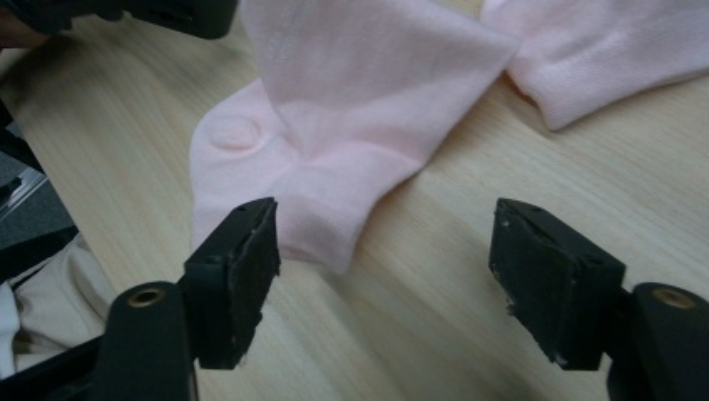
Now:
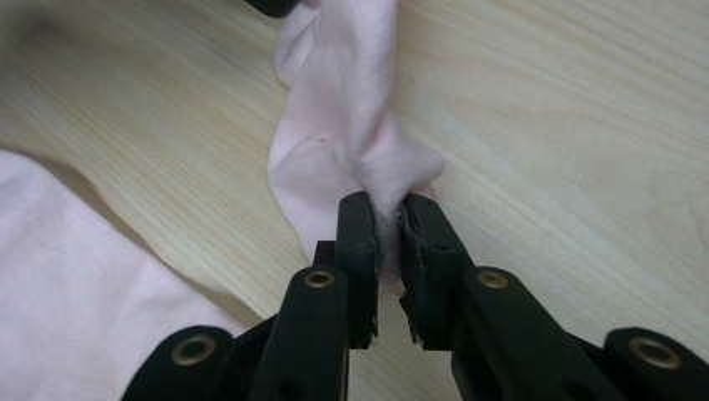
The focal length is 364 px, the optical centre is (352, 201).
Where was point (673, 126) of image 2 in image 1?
out of view
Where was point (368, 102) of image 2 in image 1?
moved
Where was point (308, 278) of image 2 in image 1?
on the gripper
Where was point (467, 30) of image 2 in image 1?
out of view
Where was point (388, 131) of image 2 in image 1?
moved
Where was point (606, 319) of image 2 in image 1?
out of view
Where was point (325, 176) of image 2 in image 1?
[667, 53]
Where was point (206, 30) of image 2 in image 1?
out of view
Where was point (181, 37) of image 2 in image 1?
out of view
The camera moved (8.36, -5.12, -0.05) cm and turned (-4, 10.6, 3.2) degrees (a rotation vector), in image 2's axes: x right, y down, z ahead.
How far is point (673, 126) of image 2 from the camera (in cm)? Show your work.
In image 1: out of view, so can't triangulate
Estimated depth ~ 13.1 cm
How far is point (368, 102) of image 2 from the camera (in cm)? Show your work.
In image 1: it moved, so can't triangulate
Estimated depth ~ 9.4 cm
